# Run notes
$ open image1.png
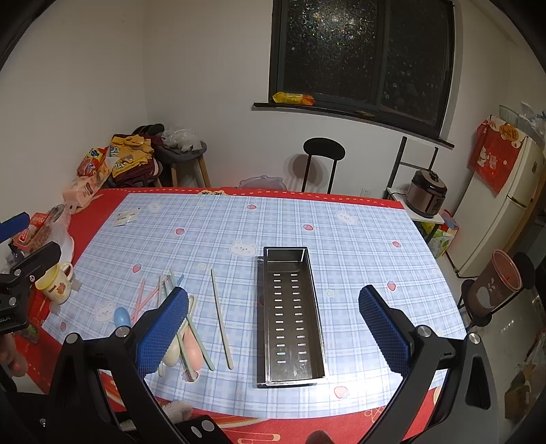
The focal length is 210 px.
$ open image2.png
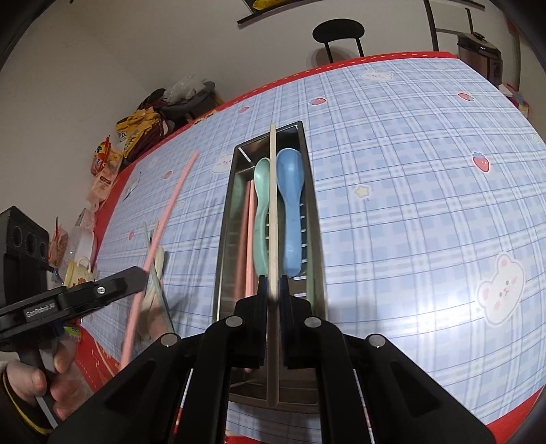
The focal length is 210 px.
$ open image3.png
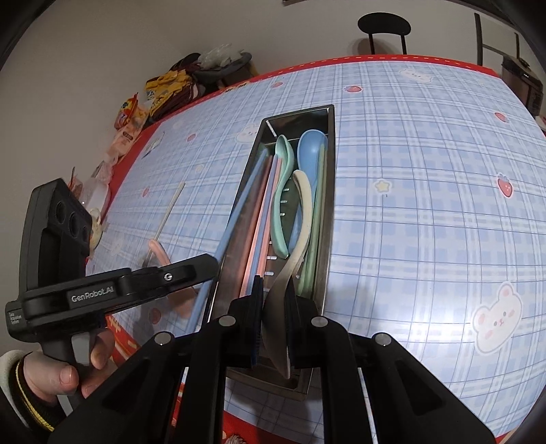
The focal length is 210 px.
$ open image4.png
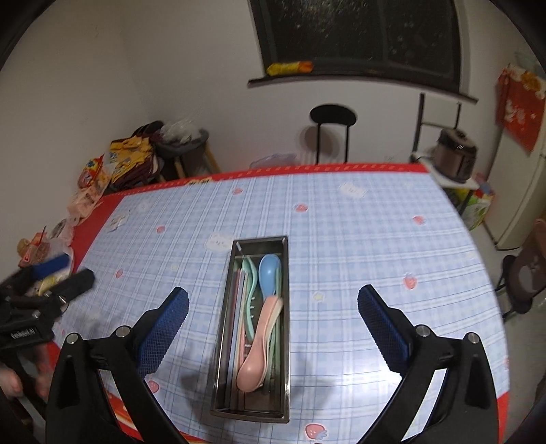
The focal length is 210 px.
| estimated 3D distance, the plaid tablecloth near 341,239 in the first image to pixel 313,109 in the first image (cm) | 96.0 |
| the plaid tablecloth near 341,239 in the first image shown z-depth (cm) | 54.2 |
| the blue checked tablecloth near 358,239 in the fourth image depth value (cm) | 37.2 |
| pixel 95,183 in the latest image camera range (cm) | 68.1 |
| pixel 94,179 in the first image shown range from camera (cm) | 64.7 |
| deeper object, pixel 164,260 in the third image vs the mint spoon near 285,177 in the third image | pixel 164,260 in the third image |
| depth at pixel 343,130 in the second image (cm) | 25.0 |
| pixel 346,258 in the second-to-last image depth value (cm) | 17.2 |
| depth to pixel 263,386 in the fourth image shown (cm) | 22.4 |
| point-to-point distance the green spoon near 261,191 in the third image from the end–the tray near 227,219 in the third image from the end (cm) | 5.5 |
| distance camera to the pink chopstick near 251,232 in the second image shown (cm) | 21.9 |
